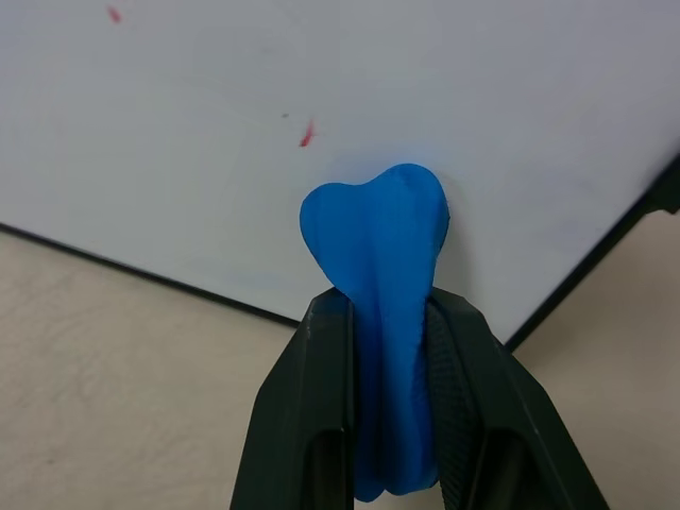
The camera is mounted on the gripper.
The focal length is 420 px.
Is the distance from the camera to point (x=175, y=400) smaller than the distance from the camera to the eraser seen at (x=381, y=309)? no
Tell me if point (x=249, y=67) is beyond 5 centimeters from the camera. yes
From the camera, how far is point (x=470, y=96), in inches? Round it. 4 inches
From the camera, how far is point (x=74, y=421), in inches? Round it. 6 inches
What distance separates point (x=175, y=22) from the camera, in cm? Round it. 10 centimeters
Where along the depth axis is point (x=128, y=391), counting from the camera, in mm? 156 millimeters
